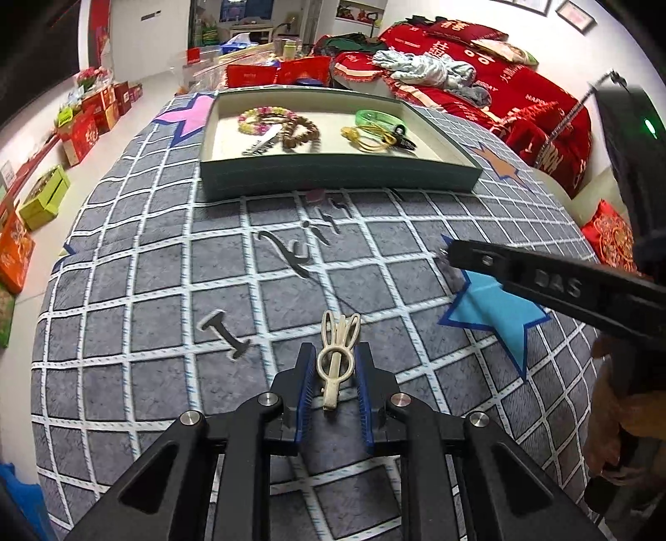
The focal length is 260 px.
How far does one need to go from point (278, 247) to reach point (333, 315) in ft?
0.196

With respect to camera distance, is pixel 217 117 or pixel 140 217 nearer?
pixel 140 217

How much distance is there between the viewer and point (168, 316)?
12.6 centimetres

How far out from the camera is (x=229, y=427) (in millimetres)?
61

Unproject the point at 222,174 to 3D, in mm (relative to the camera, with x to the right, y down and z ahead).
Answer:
(-84, -82, 165)

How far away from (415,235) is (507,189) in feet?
0.820

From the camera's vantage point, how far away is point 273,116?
0.918ft

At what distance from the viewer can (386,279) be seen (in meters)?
0.169

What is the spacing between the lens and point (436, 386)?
0.439 feet

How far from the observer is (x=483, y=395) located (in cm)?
13.4

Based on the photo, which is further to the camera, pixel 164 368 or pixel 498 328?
pixel 498 328

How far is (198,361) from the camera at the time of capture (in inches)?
4.61

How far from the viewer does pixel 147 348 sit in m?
0.113

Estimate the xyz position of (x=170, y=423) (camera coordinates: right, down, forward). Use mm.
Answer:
(-83, 69, 96)

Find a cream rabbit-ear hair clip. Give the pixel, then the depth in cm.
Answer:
(336, 362), 12.1 cm

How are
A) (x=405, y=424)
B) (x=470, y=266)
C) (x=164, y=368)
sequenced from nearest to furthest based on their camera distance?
(x=405, y=424) < (x=164, y=368) < (x=470, y=266)

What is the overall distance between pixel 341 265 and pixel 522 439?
0.180 m

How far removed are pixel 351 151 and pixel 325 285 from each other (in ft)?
0.567
